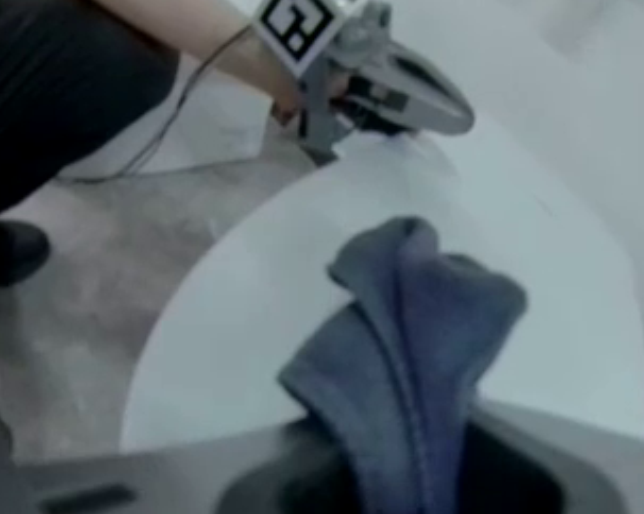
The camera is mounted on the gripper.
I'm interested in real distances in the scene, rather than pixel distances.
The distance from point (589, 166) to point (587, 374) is 53.1 cm.
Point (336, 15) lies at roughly 20.7 cm from the camera.
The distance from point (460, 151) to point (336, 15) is 20.9 cm.
